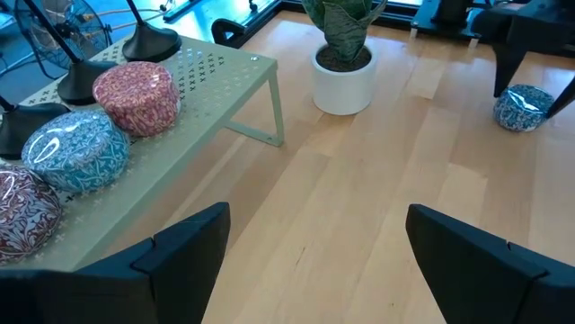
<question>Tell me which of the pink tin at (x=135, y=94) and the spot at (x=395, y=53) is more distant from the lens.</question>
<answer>spot at (x=395, y=53)</answer>
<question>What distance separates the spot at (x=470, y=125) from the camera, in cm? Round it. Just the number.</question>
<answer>42</answer>
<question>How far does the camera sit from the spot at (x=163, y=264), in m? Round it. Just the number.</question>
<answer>0.06</answer>
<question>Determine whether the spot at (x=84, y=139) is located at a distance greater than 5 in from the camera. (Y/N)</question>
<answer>Y.</answer>
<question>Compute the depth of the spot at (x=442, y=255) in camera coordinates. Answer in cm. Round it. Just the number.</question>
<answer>8</answer>
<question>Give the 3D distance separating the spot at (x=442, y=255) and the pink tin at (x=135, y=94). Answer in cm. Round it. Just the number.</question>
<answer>23</answer>
